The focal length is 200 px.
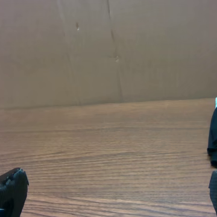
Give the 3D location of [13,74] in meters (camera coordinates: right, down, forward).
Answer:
(-0.326, -0.117, 0.687)

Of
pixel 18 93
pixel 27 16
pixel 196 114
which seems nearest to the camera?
pixel 196 114

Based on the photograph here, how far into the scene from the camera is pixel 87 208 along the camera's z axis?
303 millimetres

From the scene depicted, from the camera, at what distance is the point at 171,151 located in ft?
1.289

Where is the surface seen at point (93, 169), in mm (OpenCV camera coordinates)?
(-29, 118, 380)

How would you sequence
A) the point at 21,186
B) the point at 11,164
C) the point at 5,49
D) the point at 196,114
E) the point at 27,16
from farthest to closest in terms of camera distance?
the point at 5,49
the point at 27,16
the point at 196,114
the point at 11,164
the point at 21,186

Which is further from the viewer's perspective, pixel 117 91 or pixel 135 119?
pixel 117 91

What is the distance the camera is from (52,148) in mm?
467

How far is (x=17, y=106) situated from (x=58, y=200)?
51.5cm

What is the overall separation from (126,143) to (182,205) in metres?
0.185

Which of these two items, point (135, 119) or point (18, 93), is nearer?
point (135, 119)

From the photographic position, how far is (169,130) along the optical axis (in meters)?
0.460

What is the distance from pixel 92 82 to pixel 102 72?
0.051m

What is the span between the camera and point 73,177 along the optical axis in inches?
14.55

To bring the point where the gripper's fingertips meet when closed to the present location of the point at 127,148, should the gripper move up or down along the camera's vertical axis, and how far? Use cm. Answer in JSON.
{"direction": "down", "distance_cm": 5.2}

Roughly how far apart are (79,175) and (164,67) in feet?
1.318

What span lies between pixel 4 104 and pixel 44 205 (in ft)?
1.783

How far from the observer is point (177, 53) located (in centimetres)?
56.6

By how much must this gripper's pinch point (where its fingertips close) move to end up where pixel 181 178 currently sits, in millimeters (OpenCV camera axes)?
(120, 85, 230)

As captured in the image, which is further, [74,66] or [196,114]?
[74,66]

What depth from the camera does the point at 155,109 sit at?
0.570 m

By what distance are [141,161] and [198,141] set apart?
0.133 m

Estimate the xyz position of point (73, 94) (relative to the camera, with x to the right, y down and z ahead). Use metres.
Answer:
(-0.120, -0.049, 0.681)

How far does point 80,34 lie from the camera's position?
588 millimetres

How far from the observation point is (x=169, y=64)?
1.911ft

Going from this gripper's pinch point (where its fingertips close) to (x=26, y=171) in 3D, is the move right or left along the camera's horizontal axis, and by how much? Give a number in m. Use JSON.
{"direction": "left", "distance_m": 0.170}

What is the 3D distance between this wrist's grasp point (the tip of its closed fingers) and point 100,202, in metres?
0.243
